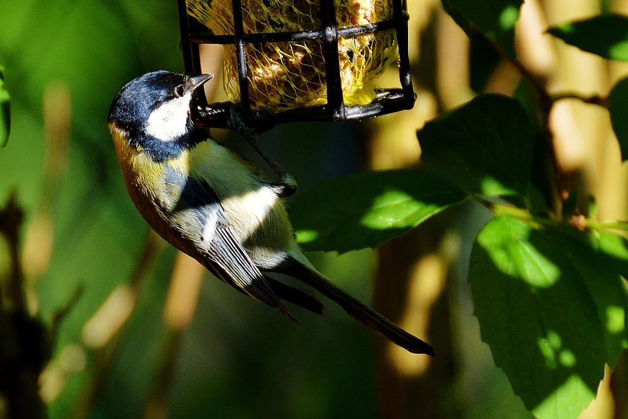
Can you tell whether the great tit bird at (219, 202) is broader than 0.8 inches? Yes
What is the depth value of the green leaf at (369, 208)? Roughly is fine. ~14 inches
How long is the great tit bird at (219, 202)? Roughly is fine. ~6 inches
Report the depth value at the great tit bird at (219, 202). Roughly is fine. ~18 inches
